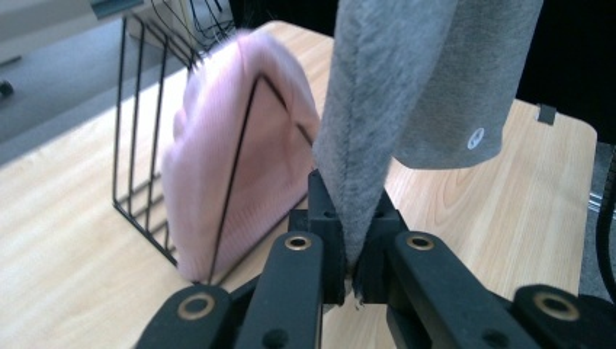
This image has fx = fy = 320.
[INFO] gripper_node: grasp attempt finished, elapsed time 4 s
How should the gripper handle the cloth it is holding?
Grip firmly and lift it clear
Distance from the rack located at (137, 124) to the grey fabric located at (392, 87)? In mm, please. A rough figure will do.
~450 millimeters.
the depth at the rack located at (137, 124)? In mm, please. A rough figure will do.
~436 millimeters.
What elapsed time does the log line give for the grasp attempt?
The log line gives an elapsed time of 4 s.
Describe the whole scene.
A dark robotic gripper pinches a hanging piece of grey cloth over a light wooden tabletop. To the left, a soft pink ribbed item sits in a black wire rack. Cables and a grey floor can be seen beyond the table.
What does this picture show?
A black gripper is holding a piece of grey fabric above a wooden table, next to a wire rack with a pink knit item in it.
